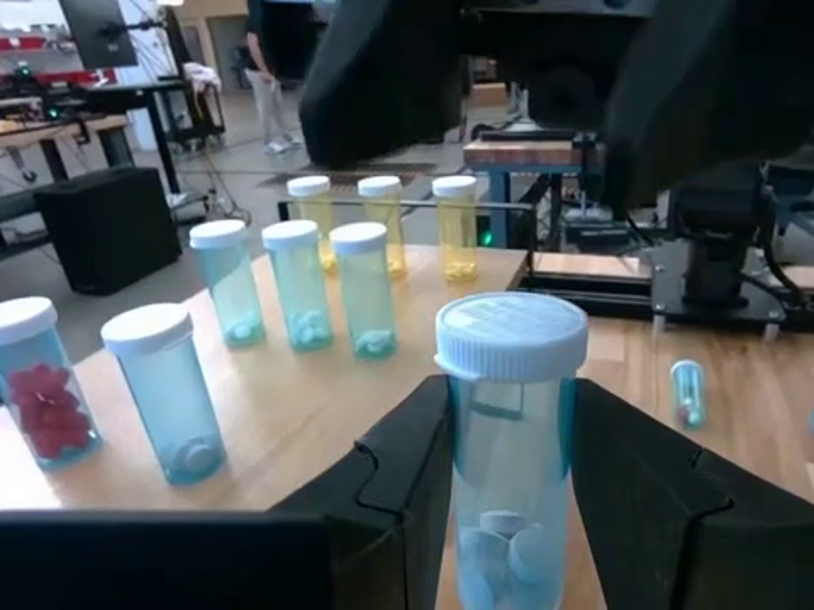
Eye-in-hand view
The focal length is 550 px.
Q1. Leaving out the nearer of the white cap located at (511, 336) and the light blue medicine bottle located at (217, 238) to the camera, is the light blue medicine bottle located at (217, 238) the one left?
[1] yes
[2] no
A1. 1

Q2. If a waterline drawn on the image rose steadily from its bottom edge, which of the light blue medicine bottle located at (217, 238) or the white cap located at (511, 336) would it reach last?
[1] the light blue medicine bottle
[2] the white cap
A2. 1

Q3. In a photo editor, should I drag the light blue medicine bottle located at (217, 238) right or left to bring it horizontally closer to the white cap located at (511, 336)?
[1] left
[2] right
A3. 2

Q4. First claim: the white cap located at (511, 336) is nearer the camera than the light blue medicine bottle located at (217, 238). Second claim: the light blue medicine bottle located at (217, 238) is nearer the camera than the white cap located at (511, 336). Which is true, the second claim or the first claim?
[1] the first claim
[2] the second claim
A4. 1

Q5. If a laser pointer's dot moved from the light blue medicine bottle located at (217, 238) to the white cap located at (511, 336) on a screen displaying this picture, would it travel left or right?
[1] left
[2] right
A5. 2

